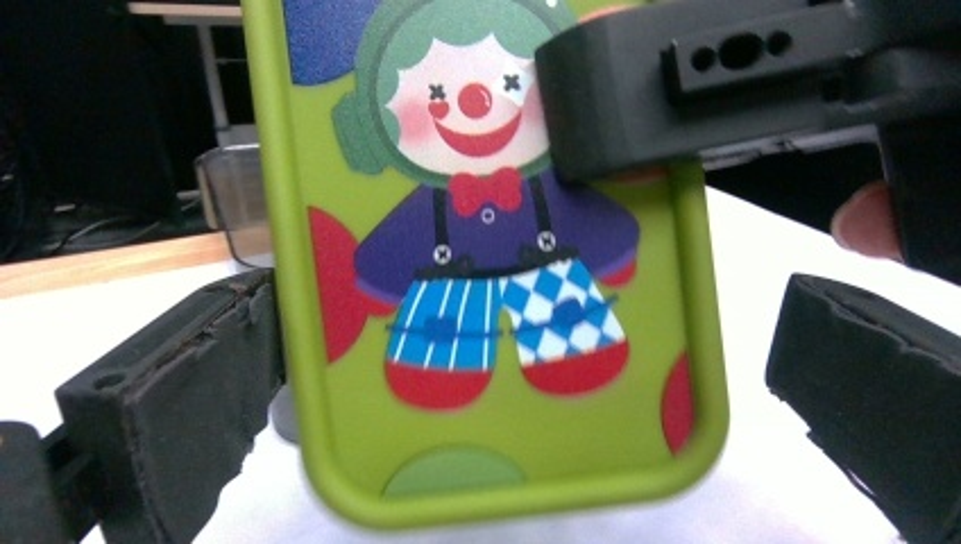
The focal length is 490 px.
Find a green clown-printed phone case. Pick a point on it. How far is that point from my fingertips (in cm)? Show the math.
Where the fingertips would meet: pixel (522, 305), depth: about 11.4 cm
Green clown-printed phone case: pixel (499, 300), depth: about 8.6 cm
Forward = object depth - fingertip depth = 8.6 - 11.4 = -2.8 cm
Right of the fingertips: about -0.6 cm
Down from the fingertips: about -0.3 cm
Total distance = sqrt(forward^2 + right^2 + down^2) = sqrt((-2.8)^2 + (-0.6)^2 + (-0.3)^2) = 2.9 cm
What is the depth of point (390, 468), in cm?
8.9
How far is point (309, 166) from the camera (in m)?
0.086
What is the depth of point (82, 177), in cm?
153.2
